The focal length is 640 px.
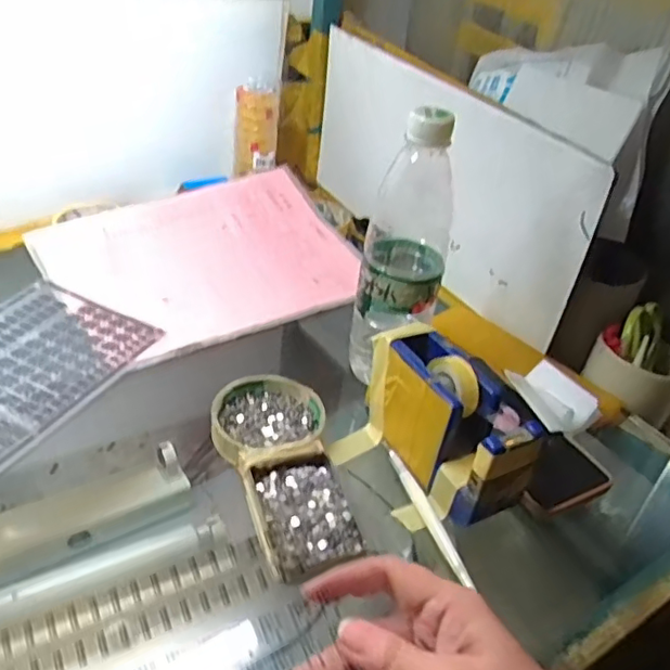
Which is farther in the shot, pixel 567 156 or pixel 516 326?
pixel 516 326

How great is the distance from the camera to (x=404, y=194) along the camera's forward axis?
1.743 ft

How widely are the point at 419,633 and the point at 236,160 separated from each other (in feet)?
2.023

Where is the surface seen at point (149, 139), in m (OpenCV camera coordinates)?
(-0.218, -0.229, 0.753)

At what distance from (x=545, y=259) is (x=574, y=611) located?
382mm

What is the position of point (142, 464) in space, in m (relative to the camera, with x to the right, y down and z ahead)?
(-0.202, 0.136, 0.676)

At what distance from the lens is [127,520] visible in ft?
1.980

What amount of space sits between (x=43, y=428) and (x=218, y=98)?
0.452m

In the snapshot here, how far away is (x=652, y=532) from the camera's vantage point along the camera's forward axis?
0.585 m

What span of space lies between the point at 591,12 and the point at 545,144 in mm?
209

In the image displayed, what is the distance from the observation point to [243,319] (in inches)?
24.38

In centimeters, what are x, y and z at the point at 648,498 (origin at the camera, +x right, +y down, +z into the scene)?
(27.6, 14.4, 56.9)

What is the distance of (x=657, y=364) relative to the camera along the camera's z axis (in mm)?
622

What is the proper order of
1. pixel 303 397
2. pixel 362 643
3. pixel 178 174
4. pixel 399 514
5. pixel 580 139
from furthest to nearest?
pixel 178 174 → pixel 580 139 → pixel 303 397 → pixel 399 514 → pixel 362 643

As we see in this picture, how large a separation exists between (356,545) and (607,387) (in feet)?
1.091

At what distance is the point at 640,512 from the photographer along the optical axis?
1.928 ft

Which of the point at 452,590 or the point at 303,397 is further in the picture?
the point at 303,397

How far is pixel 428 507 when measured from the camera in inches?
17.40

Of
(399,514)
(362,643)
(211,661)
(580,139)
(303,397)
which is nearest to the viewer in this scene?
(362,643)

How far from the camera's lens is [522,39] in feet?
2.471

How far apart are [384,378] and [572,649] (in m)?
0.211

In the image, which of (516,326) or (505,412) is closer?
(505,412)

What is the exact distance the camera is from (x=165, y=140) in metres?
0.758
